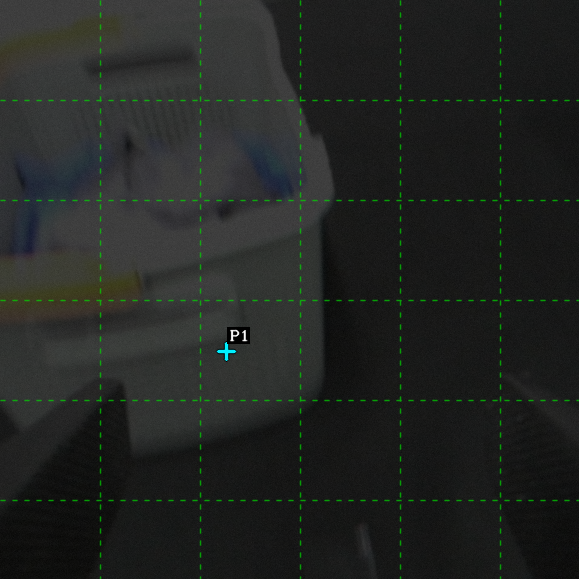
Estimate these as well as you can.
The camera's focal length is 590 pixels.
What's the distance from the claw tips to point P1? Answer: about 27.3 centimeters
